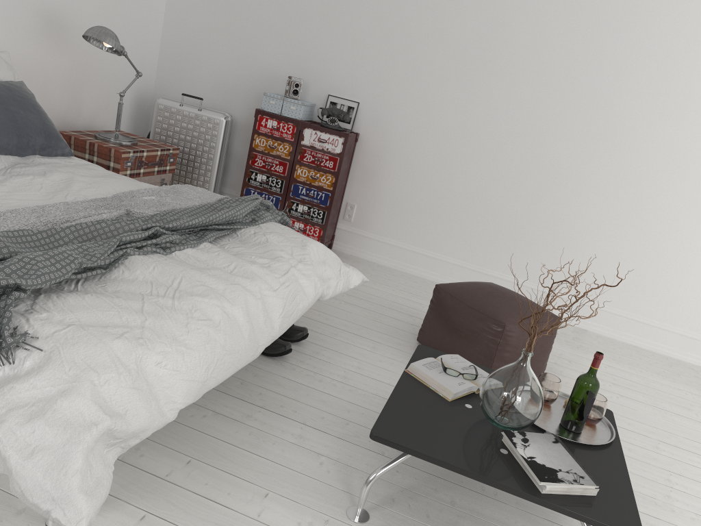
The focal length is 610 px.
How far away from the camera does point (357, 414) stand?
255 centimetres

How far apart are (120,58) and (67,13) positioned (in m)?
0.63

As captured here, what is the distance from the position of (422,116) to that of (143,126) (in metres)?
2.35

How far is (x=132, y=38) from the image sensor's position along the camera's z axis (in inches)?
182

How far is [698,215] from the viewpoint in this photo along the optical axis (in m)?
4.08

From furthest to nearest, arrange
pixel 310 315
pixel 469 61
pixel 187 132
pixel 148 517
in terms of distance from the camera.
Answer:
1. pixel 187 132
2. pixel 469 61
3. pixel 310 315
4. pixel 148 517

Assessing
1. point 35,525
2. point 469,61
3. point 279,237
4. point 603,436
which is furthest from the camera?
point 469,61

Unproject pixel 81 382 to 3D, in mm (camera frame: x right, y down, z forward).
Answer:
(-641, 284, 1444)

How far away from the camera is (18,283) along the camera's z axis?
159cm

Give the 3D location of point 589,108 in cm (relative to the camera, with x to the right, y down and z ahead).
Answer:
(163, -105, 414)

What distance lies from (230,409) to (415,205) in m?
2.66

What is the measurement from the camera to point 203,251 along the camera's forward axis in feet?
8.01

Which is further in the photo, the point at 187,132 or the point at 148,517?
the point at 187,132

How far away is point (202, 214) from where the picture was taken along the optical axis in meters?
2.82

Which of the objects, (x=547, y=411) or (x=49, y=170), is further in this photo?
(x=49, y=170)

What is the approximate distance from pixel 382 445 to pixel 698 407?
222 centimetres

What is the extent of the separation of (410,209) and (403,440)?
2.96m

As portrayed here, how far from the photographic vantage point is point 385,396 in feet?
9.06

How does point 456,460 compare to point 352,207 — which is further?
point 352,207

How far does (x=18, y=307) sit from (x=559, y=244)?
12.0 feet

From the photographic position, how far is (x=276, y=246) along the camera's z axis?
274 centimetres

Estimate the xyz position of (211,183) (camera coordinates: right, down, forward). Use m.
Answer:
(-1.10, -0.63, 4.81)

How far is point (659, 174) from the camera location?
4.09 meters
